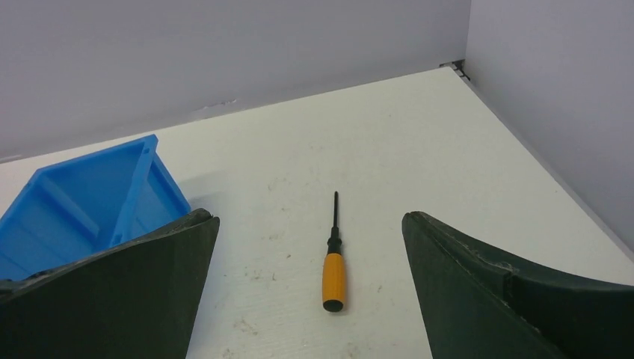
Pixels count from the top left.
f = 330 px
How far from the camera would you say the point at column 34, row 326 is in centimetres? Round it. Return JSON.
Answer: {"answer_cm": 5}
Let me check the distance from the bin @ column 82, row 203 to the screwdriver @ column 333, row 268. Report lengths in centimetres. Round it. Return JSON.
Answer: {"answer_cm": 33}
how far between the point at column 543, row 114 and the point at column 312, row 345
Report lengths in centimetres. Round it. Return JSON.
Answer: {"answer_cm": 37}
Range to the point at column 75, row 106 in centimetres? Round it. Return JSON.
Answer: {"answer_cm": 62}
